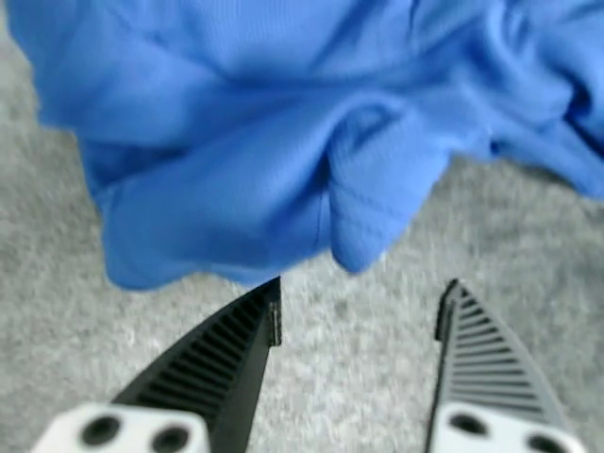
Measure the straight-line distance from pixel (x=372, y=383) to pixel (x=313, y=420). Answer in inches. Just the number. 1.1
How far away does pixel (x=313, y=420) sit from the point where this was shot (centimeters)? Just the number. 16.4
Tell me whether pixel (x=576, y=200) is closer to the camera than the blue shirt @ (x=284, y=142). no
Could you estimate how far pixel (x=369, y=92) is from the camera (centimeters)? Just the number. 11.3
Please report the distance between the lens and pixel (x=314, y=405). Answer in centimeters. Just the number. 16.4
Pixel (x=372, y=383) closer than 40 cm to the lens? yes
